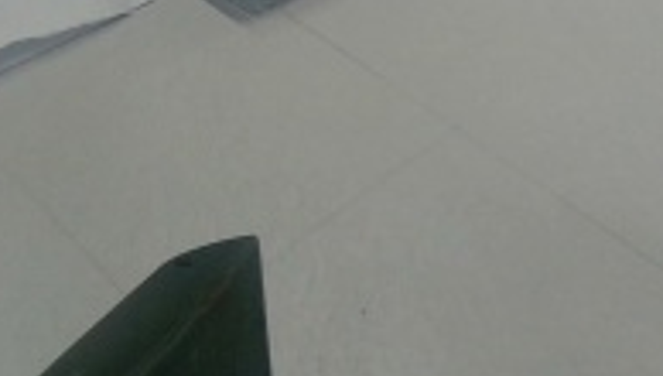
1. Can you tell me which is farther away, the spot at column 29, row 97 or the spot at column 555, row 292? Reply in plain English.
Checking the spot at column 29, row 97 against the spot at column 555, row 292, the farther from the camera turns out to be the spot at column 29, row 97.
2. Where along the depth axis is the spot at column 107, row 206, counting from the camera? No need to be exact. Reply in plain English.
From the lens, the spot at column 107, row 206 is about 195 mm away.
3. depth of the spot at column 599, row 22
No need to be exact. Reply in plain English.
The camera sees the spot at column 599, row 22 at a depth of 232 mm.
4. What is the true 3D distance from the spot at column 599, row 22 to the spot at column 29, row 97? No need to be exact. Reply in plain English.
Taking depth into account, the spot at column 599, row 22 and the spot at column 29, row 97 are 169 mm apart.
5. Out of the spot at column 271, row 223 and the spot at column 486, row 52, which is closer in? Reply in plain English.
When the spot at column 271, row 223 and the spot at column 486, row 52 are compared by distance to the camera, the closer is the spot at column 271, row 223.
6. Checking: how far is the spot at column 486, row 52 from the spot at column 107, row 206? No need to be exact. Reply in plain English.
The distance of the spot at column 486, row 52 from the spot at column 107, row 206 is about 115 mm.
